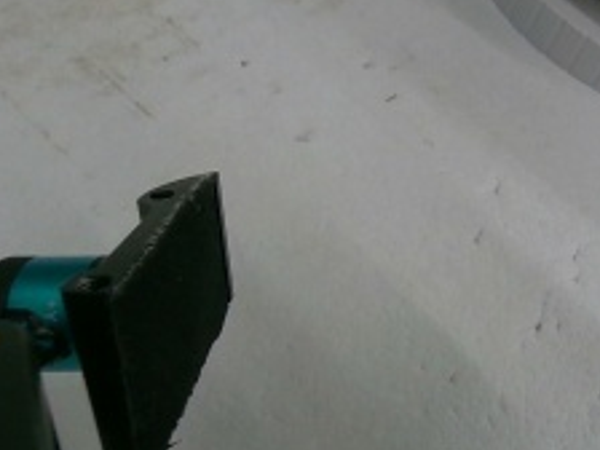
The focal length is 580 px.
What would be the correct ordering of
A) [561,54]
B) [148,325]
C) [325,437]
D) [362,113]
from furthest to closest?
[561,54]
[362,113]
[325,437]
[148,325]

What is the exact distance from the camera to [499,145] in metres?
0.17

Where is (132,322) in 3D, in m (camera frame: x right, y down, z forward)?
(-0.020, 0.012, 0.075)

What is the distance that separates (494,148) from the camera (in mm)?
168

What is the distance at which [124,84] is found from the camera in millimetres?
162

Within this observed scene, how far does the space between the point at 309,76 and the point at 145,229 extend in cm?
10.0

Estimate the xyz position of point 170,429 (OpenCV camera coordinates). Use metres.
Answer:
(-0.018, 0.029, 0.084)

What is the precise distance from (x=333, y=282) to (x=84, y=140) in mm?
70

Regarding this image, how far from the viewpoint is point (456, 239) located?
14.8cm

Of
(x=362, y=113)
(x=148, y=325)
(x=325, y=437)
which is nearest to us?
(x=148, y=325)

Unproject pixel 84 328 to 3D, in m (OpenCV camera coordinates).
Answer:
(-0.025, 0.012, 0.072)

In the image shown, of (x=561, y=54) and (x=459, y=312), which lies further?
(x=561, y=54)

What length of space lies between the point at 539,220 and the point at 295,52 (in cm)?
8.7

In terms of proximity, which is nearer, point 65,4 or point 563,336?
point 563,336

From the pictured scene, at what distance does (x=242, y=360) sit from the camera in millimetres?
124

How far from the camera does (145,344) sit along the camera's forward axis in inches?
3.08

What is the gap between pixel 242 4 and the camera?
187mm

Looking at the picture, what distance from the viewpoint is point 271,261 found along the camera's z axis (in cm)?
13.7

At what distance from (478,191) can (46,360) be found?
0.378ft

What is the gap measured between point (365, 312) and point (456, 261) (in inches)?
1.14

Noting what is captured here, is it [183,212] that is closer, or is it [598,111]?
[183,212]

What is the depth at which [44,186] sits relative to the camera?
14.2 centimetres

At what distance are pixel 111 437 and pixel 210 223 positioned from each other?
0.125ft
